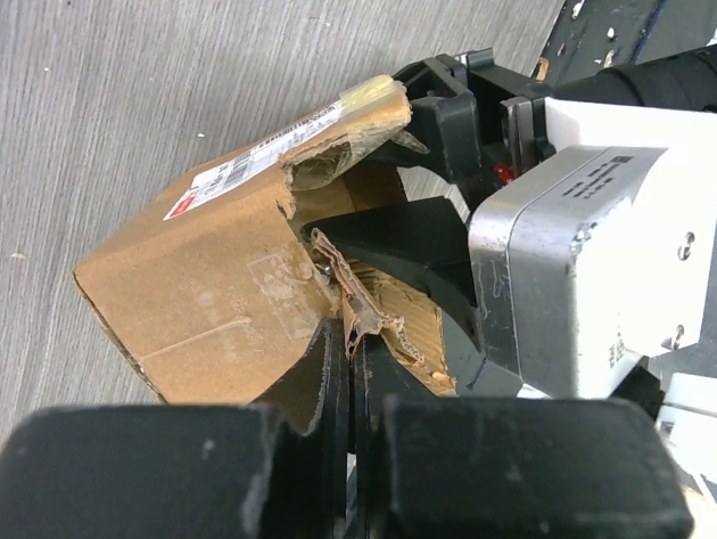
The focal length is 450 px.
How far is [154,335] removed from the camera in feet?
0.505

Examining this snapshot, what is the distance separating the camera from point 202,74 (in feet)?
0.782

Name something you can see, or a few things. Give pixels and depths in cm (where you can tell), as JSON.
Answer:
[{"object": "white label", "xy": [238, 170]}, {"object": "box", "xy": [205, 286], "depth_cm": 14.8}]

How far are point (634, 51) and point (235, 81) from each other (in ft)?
0.819

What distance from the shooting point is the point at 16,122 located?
0.228m

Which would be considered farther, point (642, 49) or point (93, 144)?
point (642, 49)

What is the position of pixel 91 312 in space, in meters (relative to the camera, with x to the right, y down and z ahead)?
(-0.160, 0.026, 0.267)

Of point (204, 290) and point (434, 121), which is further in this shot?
point (204, 290)

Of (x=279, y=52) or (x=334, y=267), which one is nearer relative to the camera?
(x=334, y=267)

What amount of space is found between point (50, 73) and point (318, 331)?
20.9 cm

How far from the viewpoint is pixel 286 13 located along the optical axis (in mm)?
237

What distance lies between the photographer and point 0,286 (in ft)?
0.825

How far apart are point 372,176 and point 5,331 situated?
23.4cm

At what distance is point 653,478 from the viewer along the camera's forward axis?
31mm

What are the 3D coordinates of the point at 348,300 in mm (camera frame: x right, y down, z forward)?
(-3, 9, 133)

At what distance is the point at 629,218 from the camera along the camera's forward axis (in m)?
0.088

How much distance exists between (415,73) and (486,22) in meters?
0.109

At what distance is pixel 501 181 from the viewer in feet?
0.463
